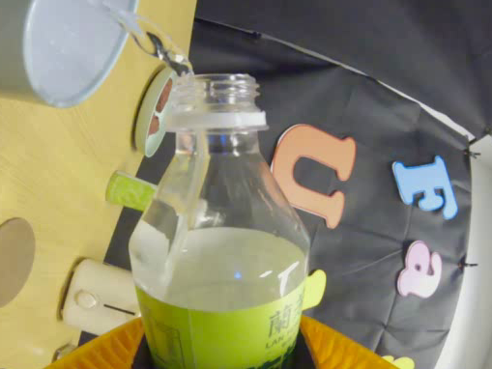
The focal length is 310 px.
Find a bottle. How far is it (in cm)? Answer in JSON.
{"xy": [220, 240], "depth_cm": 9.5}
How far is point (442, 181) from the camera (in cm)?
109.3
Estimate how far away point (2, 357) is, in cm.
27.4
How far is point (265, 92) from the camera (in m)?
0.915
